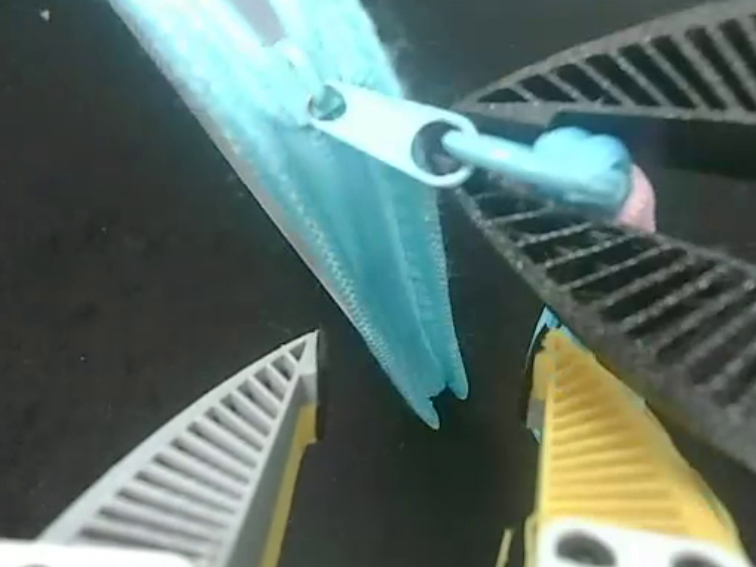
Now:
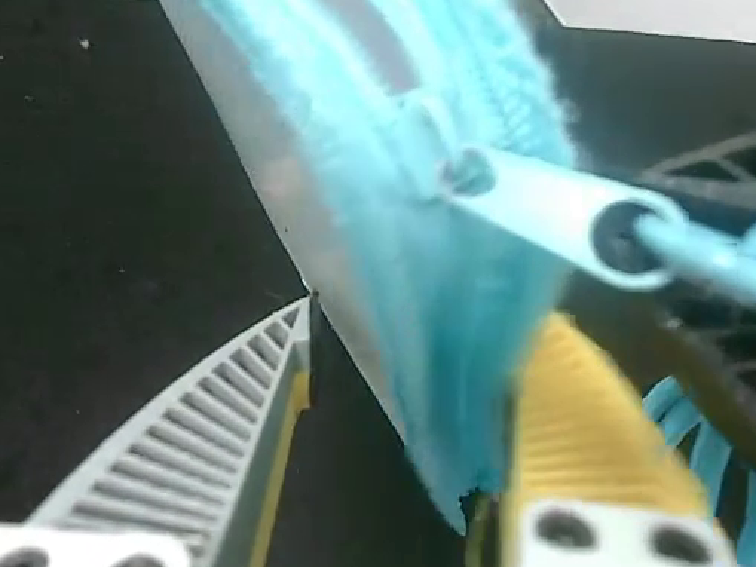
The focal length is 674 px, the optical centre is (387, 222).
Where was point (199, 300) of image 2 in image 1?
[171, 226]
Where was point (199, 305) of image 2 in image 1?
[172, 230]
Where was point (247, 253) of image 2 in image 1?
[210, 177]
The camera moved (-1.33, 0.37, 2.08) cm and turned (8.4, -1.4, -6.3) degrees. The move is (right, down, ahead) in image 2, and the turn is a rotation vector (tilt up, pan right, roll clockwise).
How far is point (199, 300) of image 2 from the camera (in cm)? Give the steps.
Match in image 1: (171, 226)
Lens distortion: small
Without the rotation = (171, 226) rotated by (-8.4, 1.4, 6.3) degrees = (183, 302)
Shift in x = 183 − 199 = -16 px
Pixels from centre = 183 − 387 = -204 px
Depth = (focal length × move right − pixels from centre × move ahead) / shift = (674 × (-1.33) − (-204) × 2.08) / (-16) = (-896.42 − (-424.32)) / (-16) = -472.1 / (-16) = 29.5 cm
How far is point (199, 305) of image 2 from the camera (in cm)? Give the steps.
Match in image 1: (172, 230)
Lens distortion: small
Without the rotation = (172, 230) rotated by (-8.4, 1.4, 6.3) degrees = (183, 306)
Shift in x = 183 − 199 = -16 px
Pixels from centre = 183 − 387 = -204 px
Depth = (focal length × move right − pixels from centre × move ahead) / shift = (674 × (-1.33) − (-204) × 2.08) / (-16) = (-896.42 − (-424.32)) / (-16) = -472.1 / (-16) = 29.5 cm
